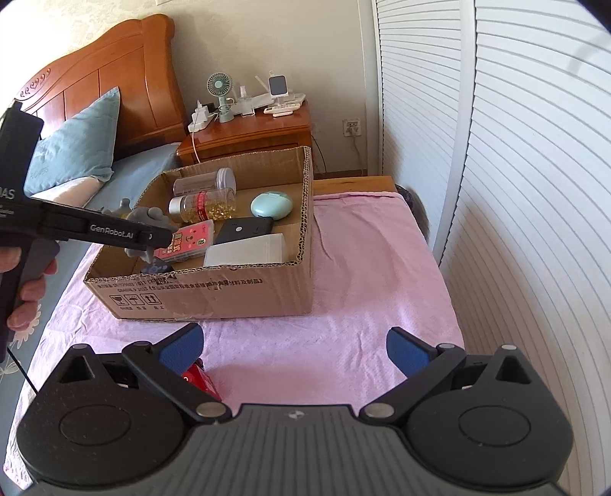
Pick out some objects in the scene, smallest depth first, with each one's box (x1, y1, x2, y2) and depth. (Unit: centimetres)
- red object: [183, 362, 221, 401]; 20.9 cm
- gray plush toy: [102, 198, 178, 264]; 25.1 cm
- cardboard box: [84, 147, 312, 321]; 25.6 cm
- white box: [204, 233, 288, 267]; 27.6 cm
- red card pack: [154, 220, 214, 262]; 35.0 cm
- clear plastic jar: [168, 188, 236, 224]; 36.6 cm
- clear plastic jar: [173, 167, 236, 196]; 39.5 cm
- blue pillow: [24, 87, 120, 196]; 80.3 cm
- wooden nightstand: [176, 102, 312, 166]; 86.7 cm
- green desk fan: [207, 72, 234, 123]; 92.5 cm
- white power strip: [188, 100, 213, 132]; 98.1 cm

